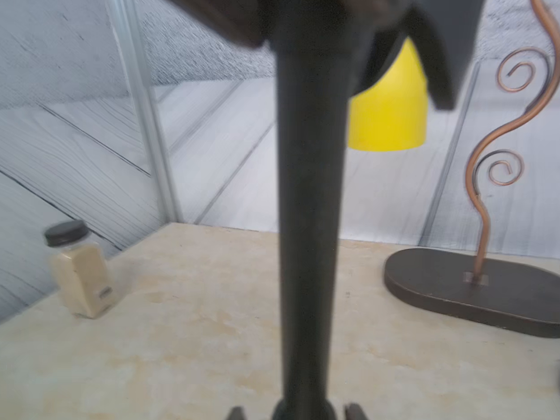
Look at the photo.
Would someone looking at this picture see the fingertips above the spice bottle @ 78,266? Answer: No
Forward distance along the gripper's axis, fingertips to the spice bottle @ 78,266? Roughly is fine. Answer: Around 22cm
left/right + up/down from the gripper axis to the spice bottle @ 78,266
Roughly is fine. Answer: Left 25cm, down 9cm
